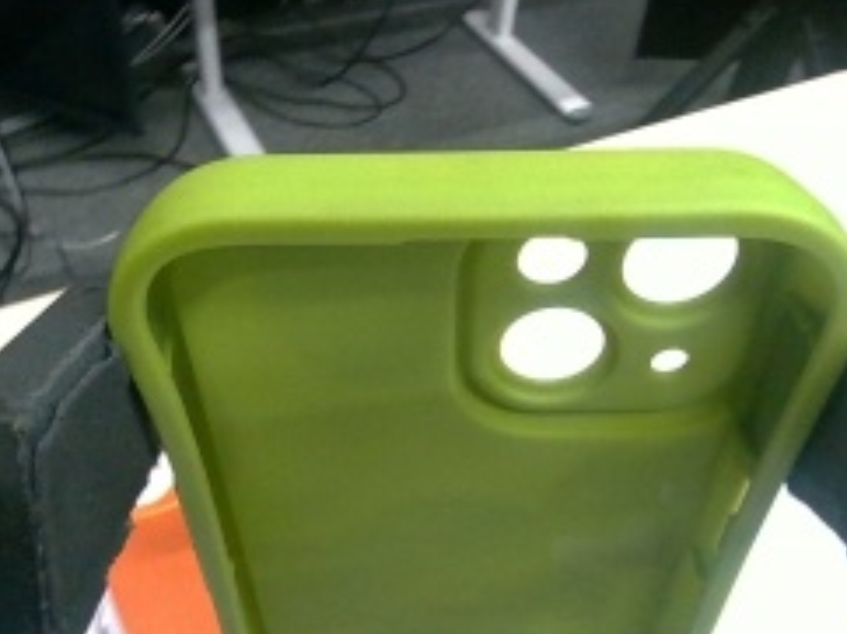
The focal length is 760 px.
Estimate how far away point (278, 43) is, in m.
1.91
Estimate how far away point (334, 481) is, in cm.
9.8
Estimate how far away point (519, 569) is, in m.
0.11
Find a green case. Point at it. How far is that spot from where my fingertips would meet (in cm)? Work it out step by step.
Where the fingertips would meet: at (460, 309), depth ≈ 11.4 cm
Green case: at (474, 513), depth ≈ 10.4 cm
Forward = object depth - fingertip depth = 10.4 - 11.4 = -1.0 cm
Right of the fingertips ≈ 0.1 cm
Down from the fingertips ≈ 2.7 cm
Total distance = √(forward² + right² + down²) = √((-1.0)² + 0.1² + 2.7²) = 2.9 cm
